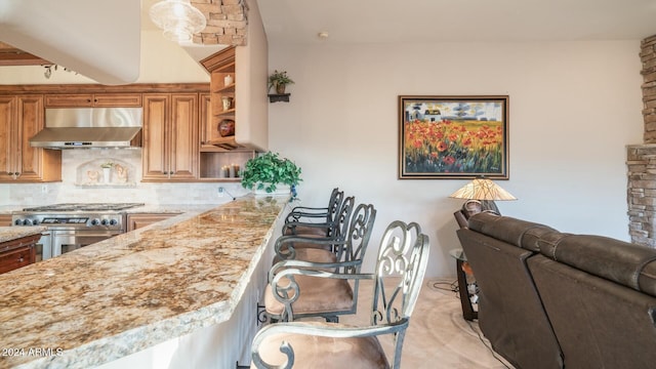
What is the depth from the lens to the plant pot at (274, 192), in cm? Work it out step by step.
Edges: (254, 190), (290, 189)
Physical size across the line of sight ≈ 37.8 cm
Apparent size = √((290 − 254)² + (190 − 189)²) = 36 px
Focal length ≈ 310 px
Depth = focal length × physical size ÷ apparent size = 310 × 37.8 ÷ 36 = 325.5 cm
